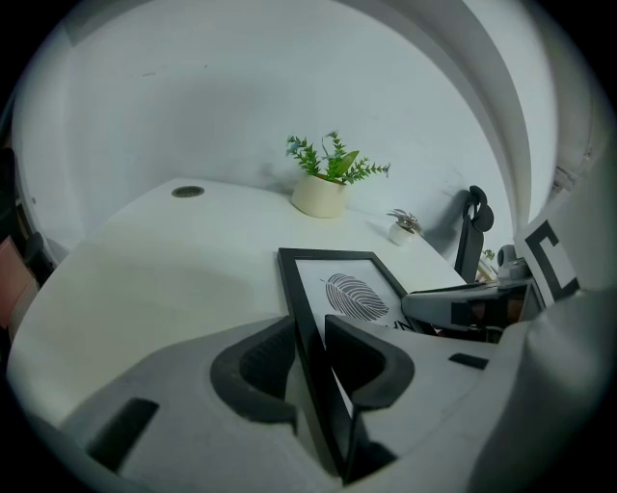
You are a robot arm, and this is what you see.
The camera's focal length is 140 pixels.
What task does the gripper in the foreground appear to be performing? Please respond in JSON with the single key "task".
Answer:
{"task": "grasping or handling the black picture frame at the table"}
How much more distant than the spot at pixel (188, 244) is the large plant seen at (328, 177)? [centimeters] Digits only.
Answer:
14.3
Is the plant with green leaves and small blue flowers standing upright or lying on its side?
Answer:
Standing upright
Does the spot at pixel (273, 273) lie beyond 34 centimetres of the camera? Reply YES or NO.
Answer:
NO.
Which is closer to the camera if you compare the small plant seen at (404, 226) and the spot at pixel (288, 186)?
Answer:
small plant seen at (404, 226)
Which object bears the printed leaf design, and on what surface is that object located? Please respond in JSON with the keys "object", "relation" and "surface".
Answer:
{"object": "black picture frame", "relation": "on", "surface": "white table"}
